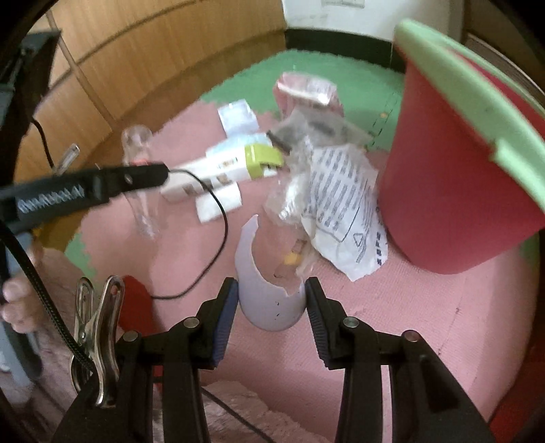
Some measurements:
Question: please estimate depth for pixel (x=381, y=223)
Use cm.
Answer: 25.4 centimetres from the camera.

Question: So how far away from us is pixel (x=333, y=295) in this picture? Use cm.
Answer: Roughly 25.4 centimetres.

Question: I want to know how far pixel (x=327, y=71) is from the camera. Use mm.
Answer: It's roughly 541 millimetres from the lens.

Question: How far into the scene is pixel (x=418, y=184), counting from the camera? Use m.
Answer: Somewhere near 0.151 metres.

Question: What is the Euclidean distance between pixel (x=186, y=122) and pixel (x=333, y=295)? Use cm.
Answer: Straight line: 56.7 centimetres.

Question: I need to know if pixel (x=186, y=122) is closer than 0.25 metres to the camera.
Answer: No

